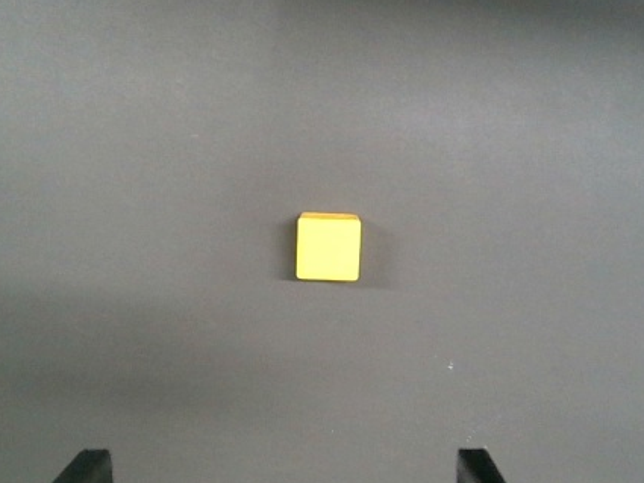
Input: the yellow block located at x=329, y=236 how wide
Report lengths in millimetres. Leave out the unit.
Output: 51
